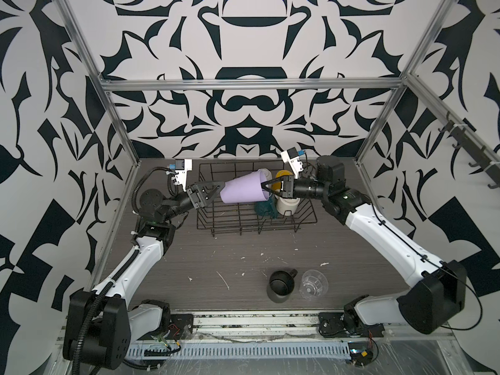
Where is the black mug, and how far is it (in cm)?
(281, 283), 83.5 cm
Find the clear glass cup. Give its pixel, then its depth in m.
(314, 285), 0.832 m
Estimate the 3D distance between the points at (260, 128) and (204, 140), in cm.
28.4
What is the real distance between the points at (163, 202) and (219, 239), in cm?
44.0
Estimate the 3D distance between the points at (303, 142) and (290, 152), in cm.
57.6
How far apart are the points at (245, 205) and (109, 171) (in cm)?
62.1
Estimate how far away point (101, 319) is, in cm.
47.0
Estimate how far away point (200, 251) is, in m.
0.924
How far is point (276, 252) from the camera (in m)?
0.921
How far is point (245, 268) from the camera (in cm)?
87.9
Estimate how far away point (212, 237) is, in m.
0.949
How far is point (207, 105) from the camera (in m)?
1.051
